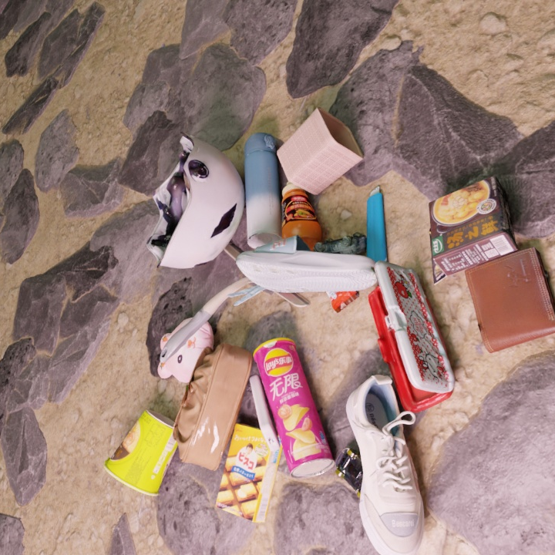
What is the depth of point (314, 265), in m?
1.072
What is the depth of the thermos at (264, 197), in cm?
128.6
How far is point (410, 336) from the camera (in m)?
0.940
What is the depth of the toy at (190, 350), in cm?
131.3
